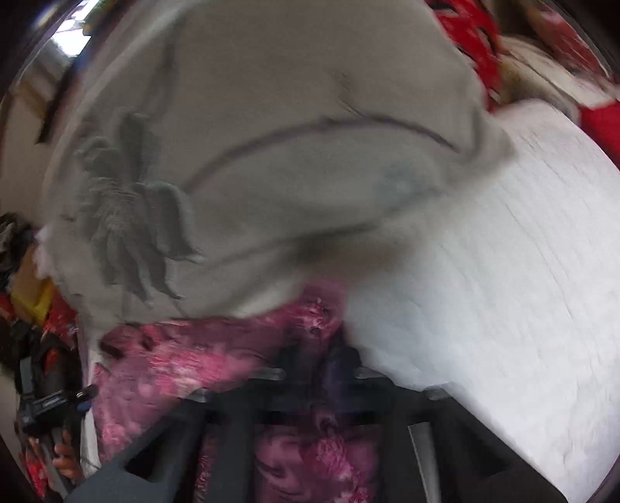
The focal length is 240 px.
**Question:** Are the camera and the white cover seen at x=504, y=271 less than 4 centimeters apart?
**Answer:** no

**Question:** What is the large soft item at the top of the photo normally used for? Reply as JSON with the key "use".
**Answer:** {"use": "resting the head on"}

**Question:** how far apart the white cover seen at x=504, y=271 and point x=320, y=189
**Answer:** 11.9 centimeters

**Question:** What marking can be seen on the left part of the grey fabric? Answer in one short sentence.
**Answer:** It has a large flower design in a darker grey.

**Question:** Compared with point x=317, y=94, is point x=406, y=269 closer to the camera?
**Answer:** no

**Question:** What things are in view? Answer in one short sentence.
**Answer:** There is a grey pillow, a pink and purple patterned cloth, a white surface, some red fabric, and dark gripper jaws at the bottom, with part of a hand at the lower left.

